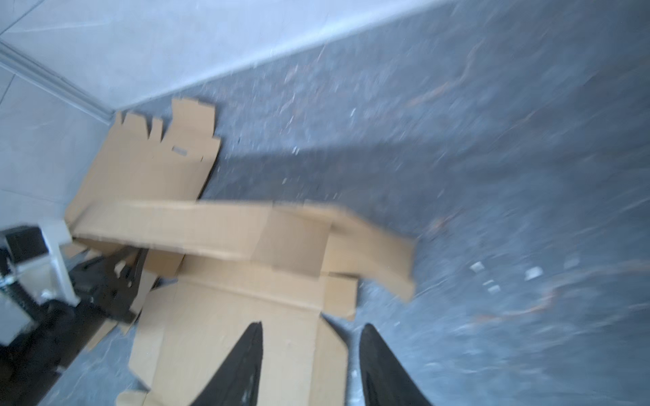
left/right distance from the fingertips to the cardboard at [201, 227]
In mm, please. 95 to the left
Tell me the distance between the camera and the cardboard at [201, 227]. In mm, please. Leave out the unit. 203
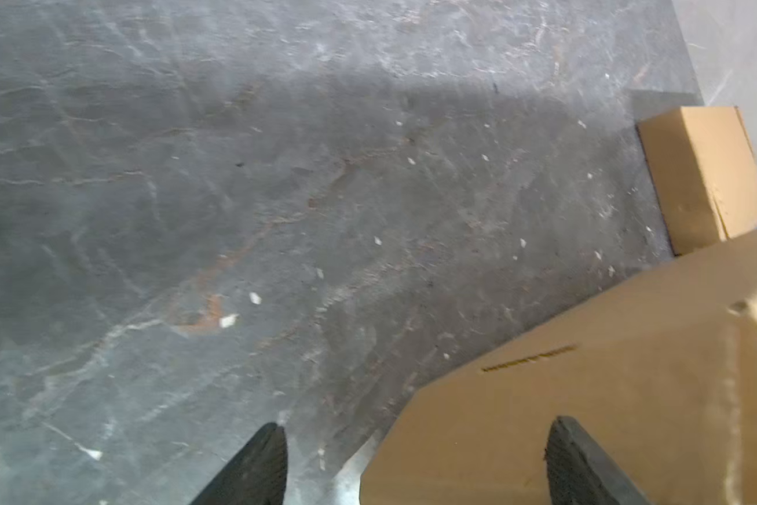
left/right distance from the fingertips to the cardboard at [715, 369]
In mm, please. 79 to the right
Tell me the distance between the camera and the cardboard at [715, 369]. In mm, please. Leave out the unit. 103
